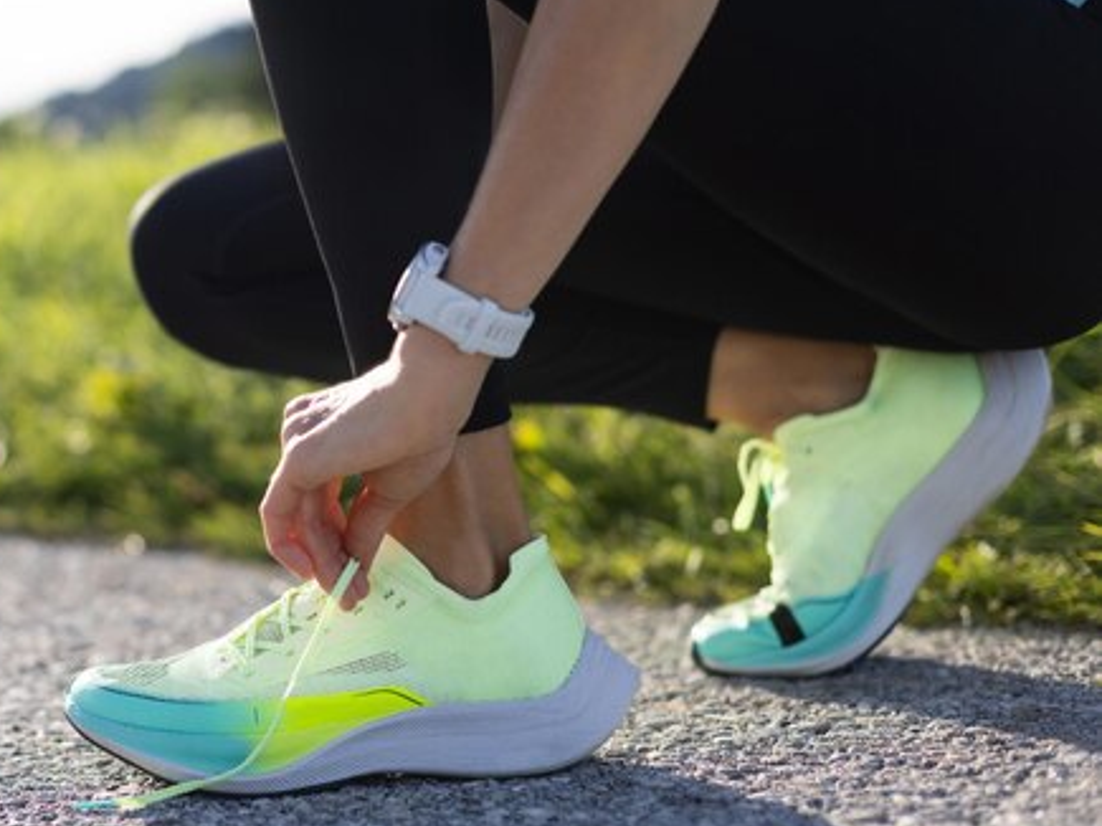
Along whichever side is longest, how long is the shoe sole seen at x=452, y=733? Measure in centimeters.

27 cm

real length of the neon green running shoe seen at x=371, y=685? Measure in centimeters.

28 cm

Do you know how wide the neon green running shoe seen at x=371, y=685 is? Measure in centimeters.

11 cm

Can you measure the white smartwatch seen at x=454, y=310 to the shoe sole seen at x=452, y=733? Measure in centimeters.

24 cm

